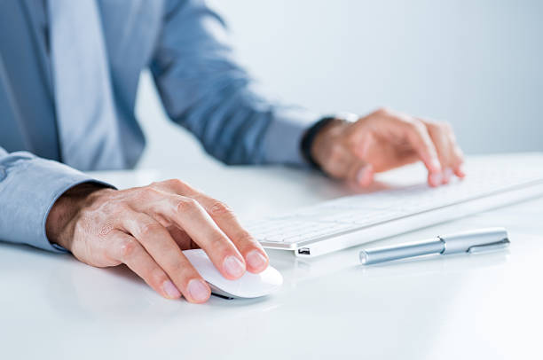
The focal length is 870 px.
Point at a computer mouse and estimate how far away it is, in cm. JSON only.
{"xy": [239, 285], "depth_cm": 68.8}
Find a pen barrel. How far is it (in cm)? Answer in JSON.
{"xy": [402, 251], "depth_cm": 77.5}
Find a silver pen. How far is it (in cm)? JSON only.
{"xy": [441, 246], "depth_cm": 78.9}
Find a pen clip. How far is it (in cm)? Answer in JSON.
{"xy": [489, 246], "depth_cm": 81.0}
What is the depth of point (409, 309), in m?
0.669
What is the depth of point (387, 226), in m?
0.852
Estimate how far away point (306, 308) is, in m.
0.679
